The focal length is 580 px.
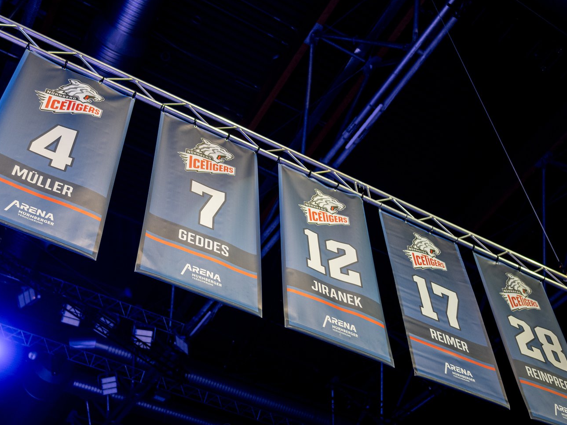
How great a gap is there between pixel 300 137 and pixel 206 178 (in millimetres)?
3885

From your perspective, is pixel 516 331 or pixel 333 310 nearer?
pixel 333 310

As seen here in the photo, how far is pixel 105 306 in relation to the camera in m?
12.0

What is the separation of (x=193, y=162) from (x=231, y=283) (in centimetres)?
155

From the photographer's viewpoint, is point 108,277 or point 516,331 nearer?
point 516,331

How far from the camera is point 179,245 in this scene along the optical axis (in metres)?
4.70

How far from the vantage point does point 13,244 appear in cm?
1120

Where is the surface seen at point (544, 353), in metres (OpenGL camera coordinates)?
(2.91, -1.57, -6.40)

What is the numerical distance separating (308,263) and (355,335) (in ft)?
2.59

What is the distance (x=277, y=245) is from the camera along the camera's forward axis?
11.2 meters

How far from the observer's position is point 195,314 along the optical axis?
13.1 meters

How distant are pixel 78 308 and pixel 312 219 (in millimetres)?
7223

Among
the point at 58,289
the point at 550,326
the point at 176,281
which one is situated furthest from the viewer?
the point at 58,289

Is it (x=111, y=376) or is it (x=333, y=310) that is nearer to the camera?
(x=333, y=310)

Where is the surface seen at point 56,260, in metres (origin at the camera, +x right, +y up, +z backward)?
(-4.72, -1.00, -12.28)

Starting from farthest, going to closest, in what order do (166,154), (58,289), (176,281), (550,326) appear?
(58,289)
(550,326)
(166,154)
(176,281)

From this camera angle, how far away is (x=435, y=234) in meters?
7.49

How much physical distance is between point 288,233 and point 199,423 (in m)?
9.77

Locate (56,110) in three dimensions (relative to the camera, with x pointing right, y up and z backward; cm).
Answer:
(-200, 90, -521)

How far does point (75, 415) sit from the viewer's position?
1379 cm

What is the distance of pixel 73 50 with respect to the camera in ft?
20.8

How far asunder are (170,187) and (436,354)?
292cm

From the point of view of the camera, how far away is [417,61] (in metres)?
7.60
